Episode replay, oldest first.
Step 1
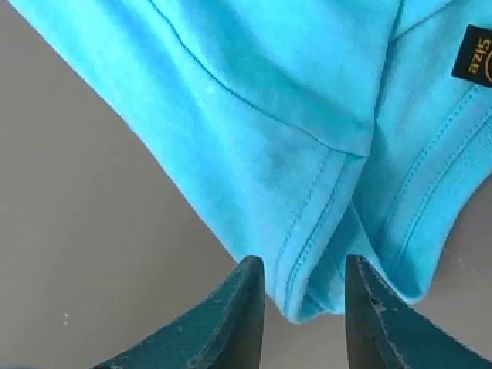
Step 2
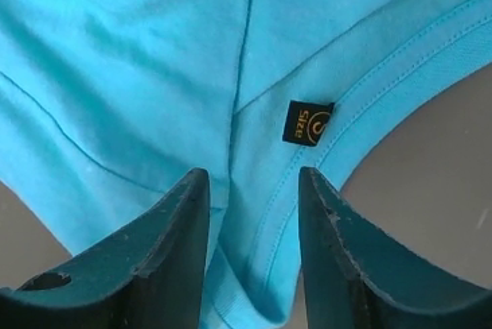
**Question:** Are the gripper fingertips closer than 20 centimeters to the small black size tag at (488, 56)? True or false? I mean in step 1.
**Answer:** True

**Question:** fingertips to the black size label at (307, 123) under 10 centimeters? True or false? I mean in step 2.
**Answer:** True

